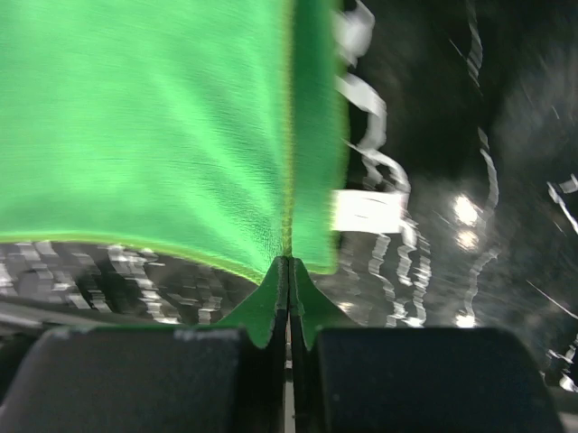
1. I'd like the distance from the camera to the spot at (293, 95). [millimeters] Just the number.
173
2. I'd like the distance from the camera to the spot at (297, 97). [millimeters] Just the number.
173
3. I'd like the distance from the camera to the spot at (93, 172). [millimeters] Just the number.
218
4. I'd like the distance from the camera to the spot at (79, 124). [millimeters] Just the number.
210
5. I'd like the distance from the camera to the spot at (190, 163). [millimeters] Just the number.
198
